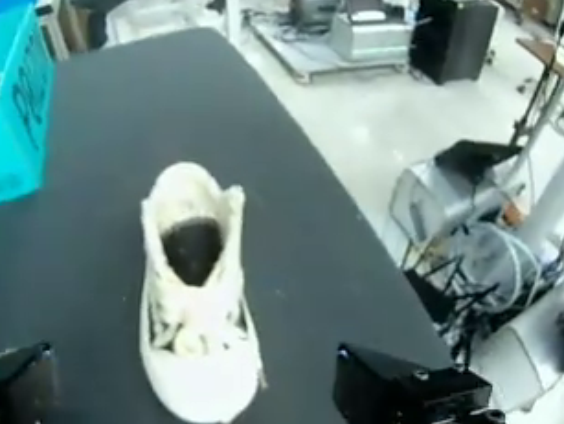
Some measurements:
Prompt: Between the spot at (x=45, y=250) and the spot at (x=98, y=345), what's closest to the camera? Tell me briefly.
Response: The spot at (x=98, y=345) is nearer the lens.

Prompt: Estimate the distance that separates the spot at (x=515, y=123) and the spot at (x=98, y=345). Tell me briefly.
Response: Looks like 1.403 meters.

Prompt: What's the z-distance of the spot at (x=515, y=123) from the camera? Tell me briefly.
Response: Its depth is about 1.183 meters.

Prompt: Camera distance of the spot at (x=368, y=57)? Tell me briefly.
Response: 2.018 meters.

